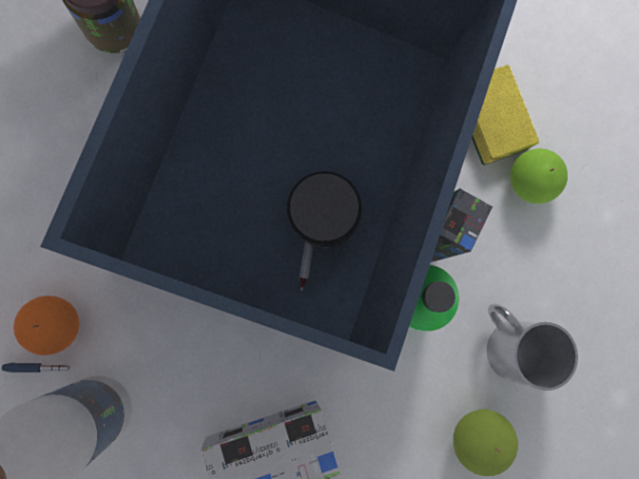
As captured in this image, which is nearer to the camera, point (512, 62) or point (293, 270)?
point (293, 270)

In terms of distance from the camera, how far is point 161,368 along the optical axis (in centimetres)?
70.1

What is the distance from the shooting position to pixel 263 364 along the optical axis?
71.2cm

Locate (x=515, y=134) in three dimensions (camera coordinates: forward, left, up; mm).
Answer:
(741, -242, 130)

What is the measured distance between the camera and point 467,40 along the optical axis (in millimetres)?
672

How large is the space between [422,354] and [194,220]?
0.315m

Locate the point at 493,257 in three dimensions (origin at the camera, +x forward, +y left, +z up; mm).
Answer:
(754, -219, -22)

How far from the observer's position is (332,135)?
2.453ft

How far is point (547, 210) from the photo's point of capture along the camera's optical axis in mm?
768

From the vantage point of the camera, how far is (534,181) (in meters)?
0.710

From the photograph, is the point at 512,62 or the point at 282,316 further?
the point at 512,62

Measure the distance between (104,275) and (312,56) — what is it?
359mm

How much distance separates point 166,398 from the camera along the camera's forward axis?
0.698 meters

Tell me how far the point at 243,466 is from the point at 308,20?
526 millimetres

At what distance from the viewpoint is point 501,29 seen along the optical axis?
0.550 meters

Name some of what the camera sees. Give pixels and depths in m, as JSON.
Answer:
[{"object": "sponge", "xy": [503, 120], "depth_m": 0.741}, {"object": "mug", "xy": [535, 351], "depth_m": 0.741}, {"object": "can", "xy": [324, 209], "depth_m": 0.689}, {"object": "plug", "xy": [32, 367], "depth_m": 0.679}]

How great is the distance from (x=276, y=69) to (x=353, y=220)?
0.216 meters
